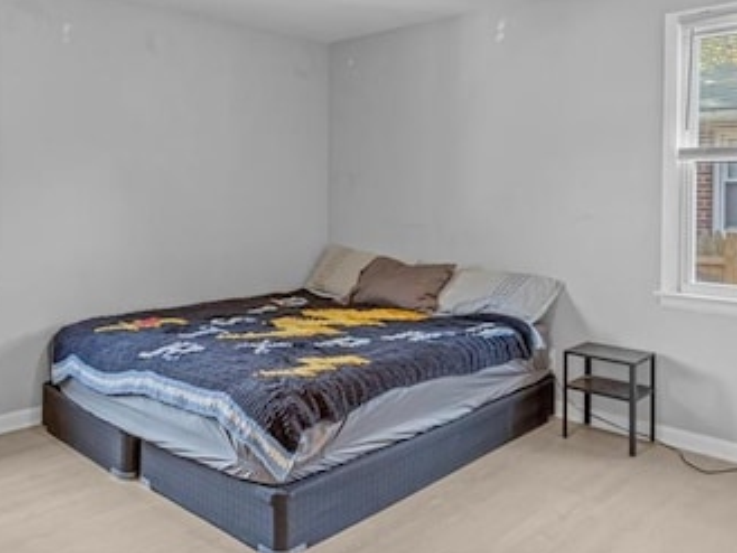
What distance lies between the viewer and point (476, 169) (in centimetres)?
442

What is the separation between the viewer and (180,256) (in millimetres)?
4530

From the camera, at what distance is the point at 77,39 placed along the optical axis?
3878 mm

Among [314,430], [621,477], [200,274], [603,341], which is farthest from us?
[200,274]

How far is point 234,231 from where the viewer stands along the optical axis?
15.8ft

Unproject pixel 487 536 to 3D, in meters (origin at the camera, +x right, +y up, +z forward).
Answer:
(0.44, -0.95, 2.76)

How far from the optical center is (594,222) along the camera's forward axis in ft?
12.8

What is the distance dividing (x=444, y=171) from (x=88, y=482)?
2694mm

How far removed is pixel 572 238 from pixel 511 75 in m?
1.05

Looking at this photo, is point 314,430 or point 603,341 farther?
point 603,341

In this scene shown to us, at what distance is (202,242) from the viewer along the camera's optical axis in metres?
4.65

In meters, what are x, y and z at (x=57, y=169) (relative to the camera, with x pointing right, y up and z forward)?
(-1.70, 0.60, 3.88)

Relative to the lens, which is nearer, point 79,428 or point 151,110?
point 79,428

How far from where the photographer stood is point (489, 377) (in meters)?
3.63

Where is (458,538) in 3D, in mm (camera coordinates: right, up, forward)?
(332, -952, 2744)

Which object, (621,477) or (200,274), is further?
(200,274)

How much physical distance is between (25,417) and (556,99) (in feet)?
11.1

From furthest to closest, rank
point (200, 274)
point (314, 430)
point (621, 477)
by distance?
point (200, 274) → point (621, 477) → point (314, 430)

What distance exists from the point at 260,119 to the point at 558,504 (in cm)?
314

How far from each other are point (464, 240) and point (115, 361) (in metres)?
2.23

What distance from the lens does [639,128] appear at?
12.0ft

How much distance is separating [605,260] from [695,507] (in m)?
1.34

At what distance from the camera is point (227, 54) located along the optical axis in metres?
4.63
